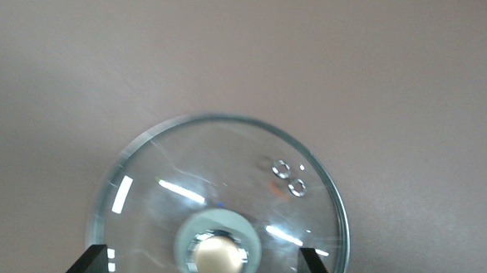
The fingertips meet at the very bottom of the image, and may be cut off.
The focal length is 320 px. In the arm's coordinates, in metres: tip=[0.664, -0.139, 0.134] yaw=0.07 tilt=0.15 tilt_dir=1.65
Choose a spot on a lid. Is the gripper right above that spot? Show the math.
Lid: pixel (210, 202)
Going straight down, the gripper lands at: (211, 227)
Error right in the picture ~ -0.003 m
Error up in the picture ~ 0.015 m
Picture right, in the arm's axes = (cos(yaw), sin(yaw)) = (cos(0.07), sin(0.07)) = (0.998, 0.070)
Picture up, in the arm's axes = (-sin(yaw), cos(yaw)) = (-0.070, 0.998)
Move = error right * picture right + error up * picture up = -0.003 * (0.998, 0.070) + 0.015 * (-0.070, 0.998) = (-0.004, 0.015) m
Goal = tip + move = (0.664, -0.139) + (-0.004, 0.015) = (0.660, -0.124) m
Distance to move = sqrt((-0.004)**2 + 0.015**2) = 0.016 m
Lined up (within 0.02 m)? 0.016 < 0.02, so yes
